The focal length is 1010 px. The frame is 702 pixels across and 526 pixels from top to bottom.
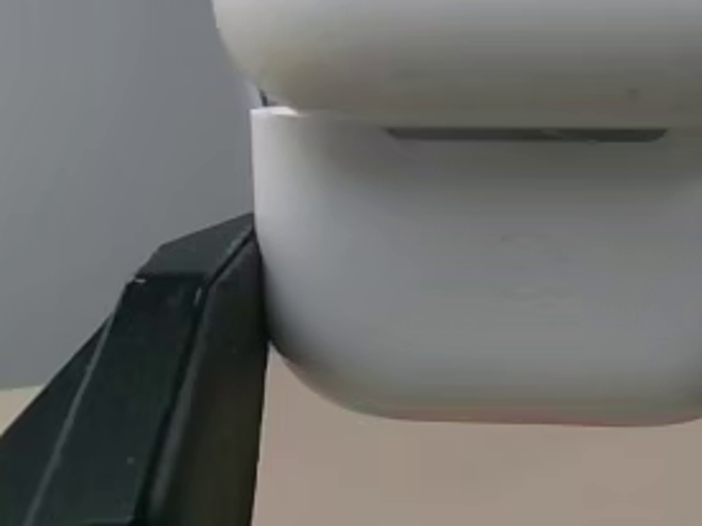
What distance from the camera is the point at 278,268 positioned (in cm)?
9.2

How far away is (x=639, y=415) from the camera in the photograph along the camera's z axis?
0.09 metres

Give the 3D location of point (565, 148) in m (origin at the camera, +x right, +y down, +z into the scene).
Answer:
(0.018, -0.010, 0.083)

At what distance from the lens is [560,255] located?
8.6 cm

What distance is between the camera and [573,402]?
9.1 centimetres

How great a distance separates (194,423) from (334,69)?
2.7 centimetres

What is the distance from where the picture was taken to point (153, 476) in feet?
0.21

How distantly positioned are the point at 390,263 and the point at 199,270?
0.64 inches

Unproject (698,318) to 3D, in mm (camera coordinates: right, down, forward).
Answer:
(30, 5, 86)

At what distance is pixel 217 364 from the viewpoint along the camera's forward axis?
0.08 m

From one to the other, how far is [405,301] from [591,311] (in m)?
0.02

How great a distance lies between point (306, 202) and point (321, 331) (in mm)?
12

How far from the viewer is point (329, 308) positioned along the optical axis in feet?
0.30

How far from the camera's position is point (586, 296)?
0.09m

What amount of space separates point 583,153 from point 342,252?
23 mm

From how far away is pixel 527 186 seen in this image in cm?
8.4

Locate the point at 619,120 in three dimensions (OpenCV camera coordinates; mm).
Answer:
(21, -11, 77)
